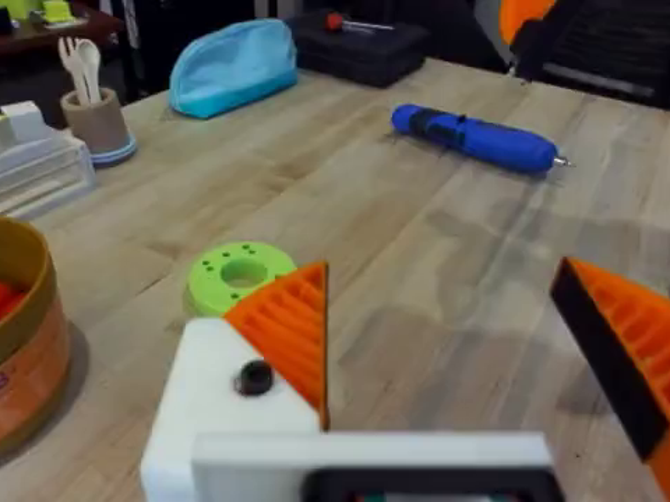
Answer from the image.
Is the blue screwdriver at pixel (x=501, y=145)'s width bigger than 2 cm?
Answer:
yep
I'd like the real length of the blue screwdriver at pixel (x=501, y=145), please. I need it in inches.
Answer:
Maybe 8.6 in.
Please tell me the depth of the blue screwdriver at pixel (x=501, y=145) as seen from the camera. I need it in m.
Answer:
0.583 m.
